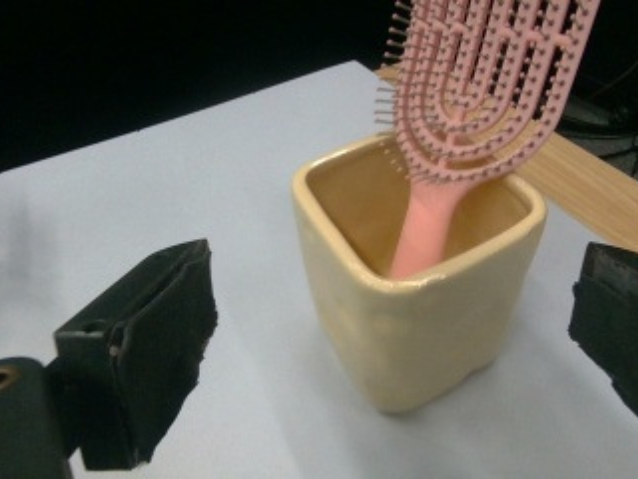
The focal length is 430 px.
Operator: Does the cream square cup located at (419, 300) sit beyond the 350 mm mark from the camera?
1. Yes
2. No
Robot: 2
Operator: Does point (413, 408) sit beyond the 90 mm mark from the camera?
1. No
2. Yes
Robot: 2
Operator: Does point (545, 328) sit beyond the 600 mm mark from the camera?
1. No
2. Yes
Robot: 1
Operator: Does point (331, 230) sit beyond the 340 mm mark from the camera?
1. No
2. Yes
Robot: 1
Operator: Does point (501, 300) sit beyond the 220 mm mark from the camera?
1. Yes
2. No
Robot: 2
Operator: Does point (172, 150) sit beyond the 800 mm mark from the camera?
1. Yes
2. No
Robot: 2
